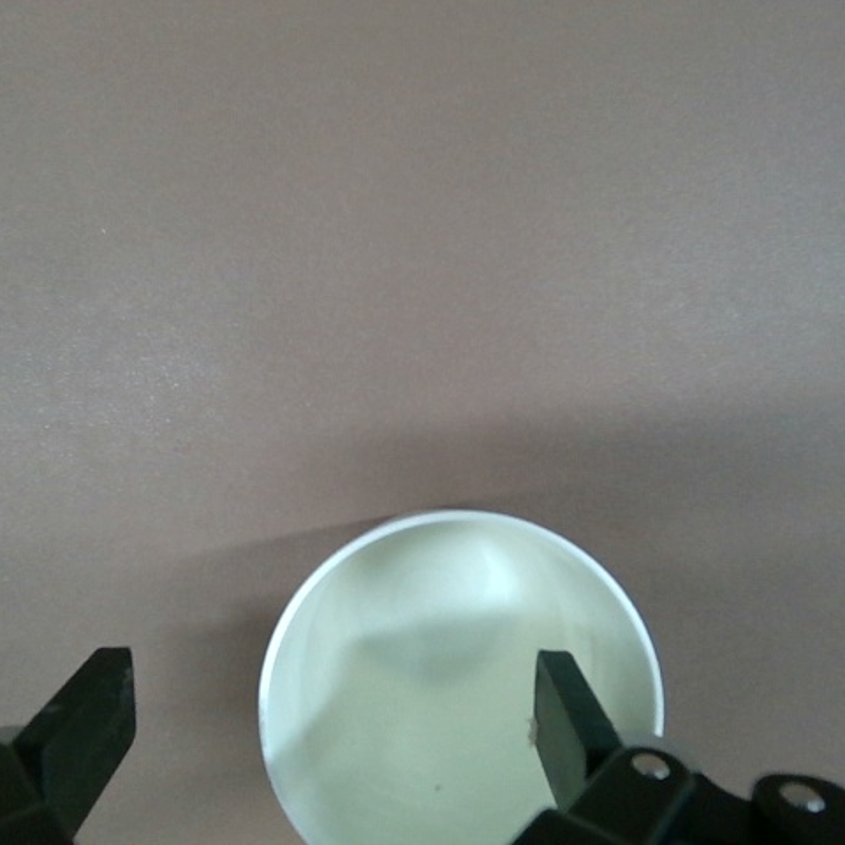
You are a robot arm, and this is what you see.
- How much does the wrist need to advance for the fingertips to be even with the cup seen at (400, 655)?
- ~1.5 inches
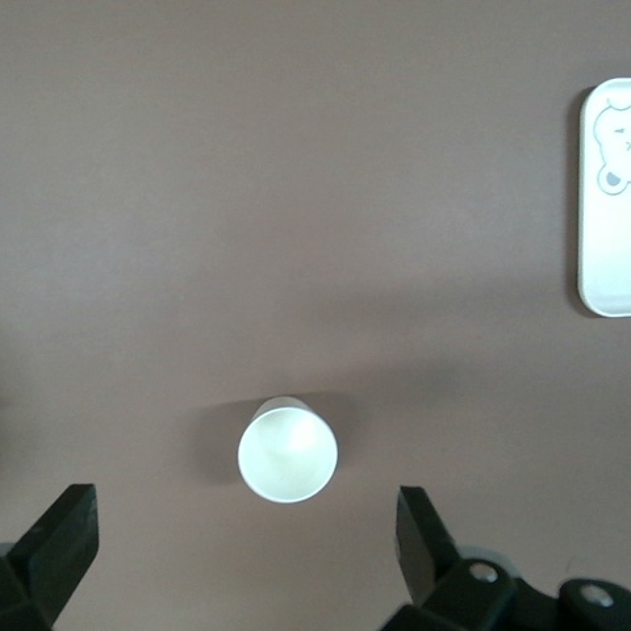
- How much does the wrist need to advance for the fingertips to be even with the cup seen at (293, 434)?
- ~10.0 inches
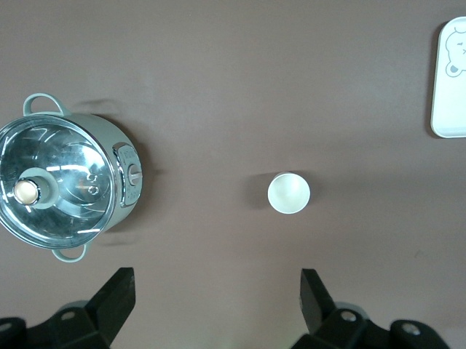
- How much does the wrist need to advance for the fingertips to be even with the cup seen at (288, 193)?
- ~14.9 inches
